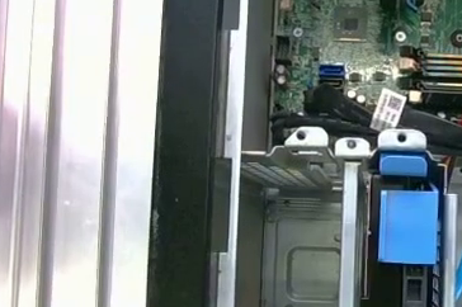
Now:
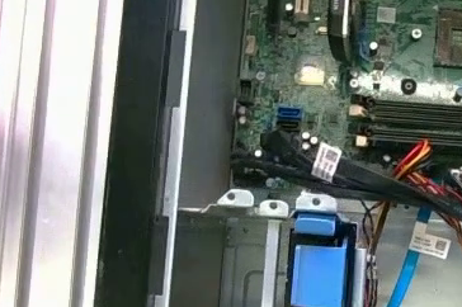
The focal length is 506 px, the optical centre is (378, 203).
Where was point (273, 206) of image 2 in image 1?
[351, 144]
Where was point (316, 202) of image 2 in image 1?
[402, 138]
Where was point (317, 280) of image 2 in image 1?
[408, 230]
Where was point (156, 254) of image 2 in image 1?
[220, 203]
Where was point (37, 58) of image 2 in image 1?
[51, 26]
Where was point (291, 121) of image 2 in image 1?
[334, 79]
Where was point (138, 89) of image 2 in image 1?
[192, 7]
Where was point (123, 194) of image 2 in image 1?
[179, 132]
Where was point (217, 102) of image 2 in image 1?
[259, 53]
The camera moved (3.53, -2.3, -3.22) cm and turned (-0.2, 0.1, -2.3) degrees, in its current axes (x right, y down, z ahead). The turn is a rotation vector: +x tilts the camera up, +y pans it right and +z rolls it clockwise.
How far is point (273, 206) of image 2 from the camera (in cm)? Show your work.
Same point in image 1: (351, 144)
Lens distortion: small
Without the rotation = (351, 144) rotated by (0.2, -0.1, 2.3) degrees = (353, 141)
Parallax in x = 353 − 273 = 80 px
Pixels from centre = 353 − 378 = -25 px
Depth = (focal length × move right − pixels from centre × move ahead) ÷ parallax = (506 × 3.53 − (-25) × (-3.22)) ÷ 80 = (1786.18 − 80.5) ÷ 80 = 1705.68 ÷ 80 = 21.3 cm
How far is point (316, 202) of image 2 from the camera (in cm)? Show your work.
Same point in image 1: (402, 138)
Lens distortion: small
Without the rotation = (402, 138) rotated by (0.2, -0.1, 2.3) degrees = (404, 137)
Parallax in x = 404 − 316 = 88 px
Pixels from centre = 404 − 378 = 26 px
Depth = (focal length × move right − pixels from centre × move ahead) ÷ parallax = (506 × 3.53 − 26 × (-3.22)) ÷ 88 = (1786.18 − (-83.72)) ÷ 88 = 1869.9 ÷ 88 = 21.2 cm
